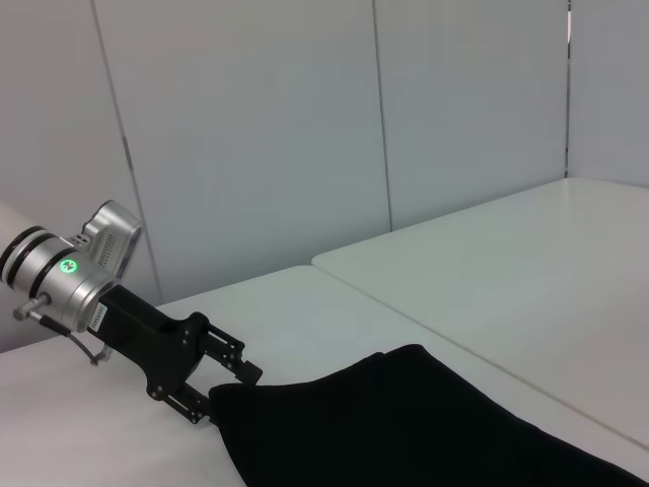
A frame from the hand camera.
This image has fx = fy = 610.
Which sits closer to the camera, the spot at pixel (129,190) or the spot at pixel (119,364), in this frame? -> spot at pixel (119,364)
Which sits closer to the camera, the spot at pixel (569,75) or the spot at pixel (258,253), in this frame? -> spot at pixel (258,253)
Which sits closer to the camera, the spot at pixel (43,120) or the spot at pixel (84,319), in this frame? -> spot at pixel (84,319)
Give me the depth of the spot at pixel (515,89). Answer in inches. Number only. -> 42.8
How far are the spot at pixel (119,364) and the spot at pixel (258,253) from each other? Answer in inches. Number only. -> 12.5
